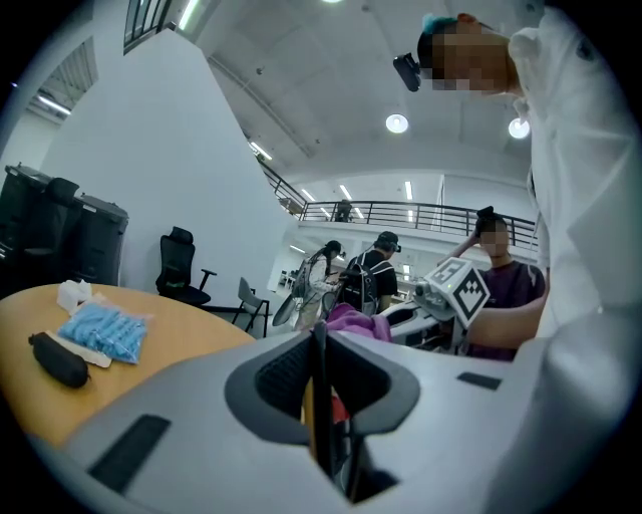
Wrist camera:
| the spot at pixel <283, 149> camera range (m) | 5.63 |
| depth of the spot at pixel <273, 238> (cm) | 289 |
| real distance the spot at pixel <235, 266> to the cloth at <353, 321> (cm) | 255 |
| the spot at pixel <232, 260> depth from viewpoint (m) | 2.25 |
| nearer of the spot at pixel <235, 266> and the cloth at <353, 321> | cloth at <353, 321> |
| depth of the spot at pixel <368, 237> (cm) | 385 |
